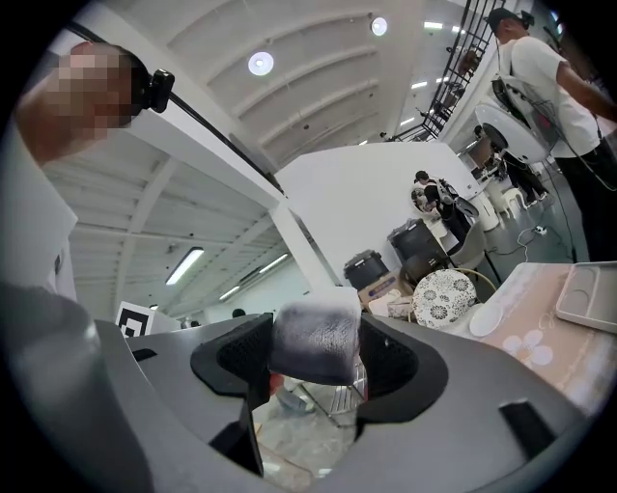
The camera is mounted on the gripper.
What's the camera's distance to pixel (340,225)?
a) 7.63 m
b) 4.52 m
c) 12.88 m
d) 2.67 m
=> d) 2.67 m
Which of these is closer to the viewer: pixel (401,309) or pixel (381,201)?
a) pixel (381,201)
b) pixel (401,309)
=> b) pixel (401,309)
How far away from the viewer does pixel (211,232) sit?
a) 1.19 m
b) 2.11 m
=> b) 2.11 m
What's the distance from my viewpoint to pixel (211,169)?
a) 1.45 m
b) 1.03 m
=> b) 1.03 m
